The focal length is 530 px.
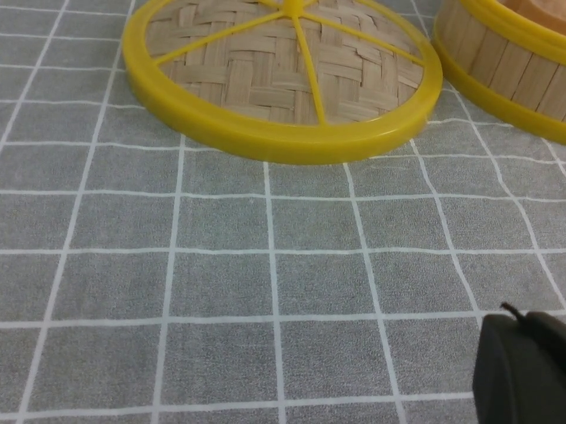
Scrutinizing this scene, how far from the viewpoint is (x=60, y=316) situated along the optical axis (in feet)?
0.729

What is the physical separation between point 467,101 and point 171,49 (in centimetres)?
20.5

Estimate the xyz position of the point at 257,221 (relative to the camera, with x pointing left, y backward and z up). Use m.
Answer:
(0.013, -0.271, -0.005)

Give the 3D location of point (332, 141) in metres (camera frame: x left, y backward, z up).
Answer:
(-0.028, -0.299, 0.040)

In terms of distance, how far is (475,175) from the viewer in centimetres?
31.7

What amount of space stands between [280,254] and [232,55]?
14.1 cm

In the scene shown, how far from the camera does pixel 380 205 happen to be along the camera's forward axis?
0.948ft

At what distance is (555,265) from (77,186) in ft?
0.812

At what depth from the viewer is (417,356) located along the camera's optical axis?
225 mm

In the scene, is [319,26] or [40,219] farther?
[319,26]

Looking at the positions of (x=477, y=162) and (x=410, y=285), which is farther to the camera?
(x=477, y=162)

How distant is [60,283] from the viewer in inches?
9.19

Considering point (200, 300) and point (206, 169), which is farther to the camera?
point (206, 169)

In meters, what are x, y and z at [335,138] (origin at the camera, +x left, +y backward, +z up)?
(-0.030, -0.300, 0.042)

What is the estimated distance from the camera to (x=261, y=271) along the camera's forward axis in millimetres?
249

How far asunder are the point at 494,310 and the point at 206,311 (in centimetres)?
13.3

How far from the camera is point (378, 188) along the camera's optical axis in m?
0.299

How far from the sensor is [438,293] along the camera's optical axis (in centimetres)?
25.0

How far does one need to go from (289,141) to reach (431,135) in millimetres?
103

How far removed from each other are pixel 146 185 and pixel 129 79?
86 millimetres

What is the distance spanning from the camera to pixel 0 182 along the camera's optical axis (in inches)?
10.66
